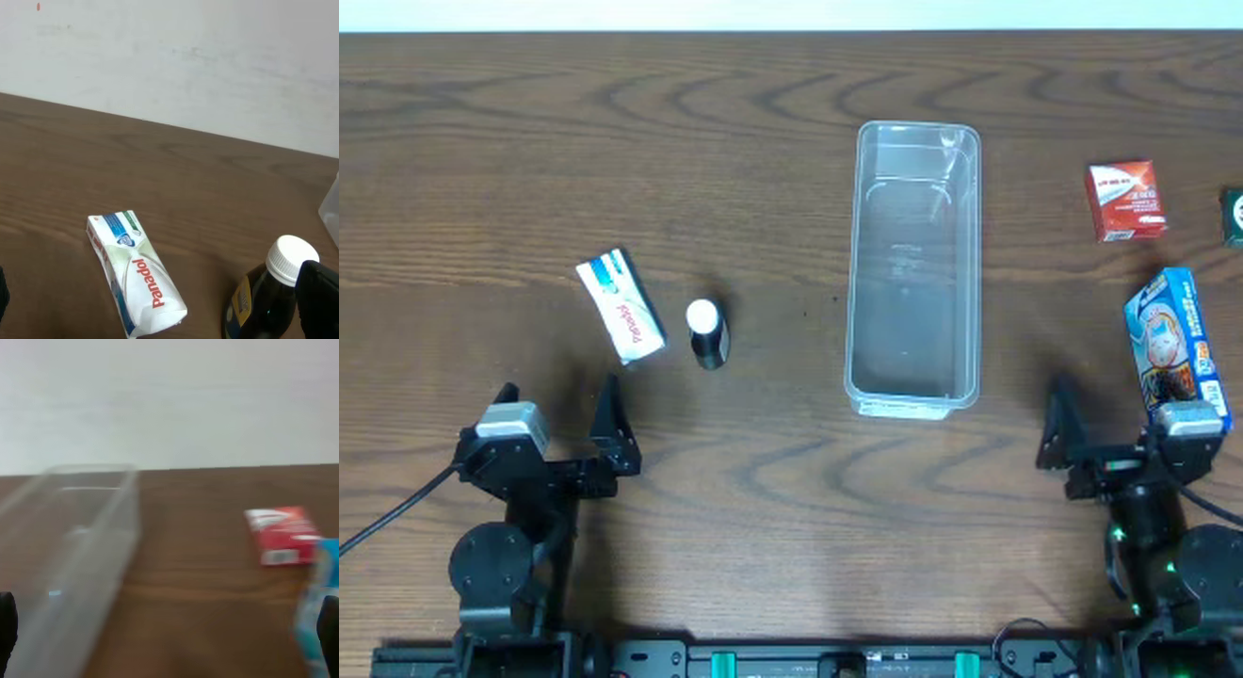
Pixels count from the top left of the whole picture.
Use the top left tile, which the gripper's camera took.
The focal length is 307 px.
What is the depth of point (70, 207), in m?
0.367
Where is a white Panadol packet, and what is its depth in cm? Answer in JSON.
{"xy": [136, 274], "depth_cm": 26.3}
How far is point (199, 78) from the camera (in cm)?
57.0
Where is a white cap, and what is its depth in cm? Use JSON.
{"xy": [291, 258], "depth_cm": 20.3}
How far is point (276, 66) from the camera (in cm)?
55.2
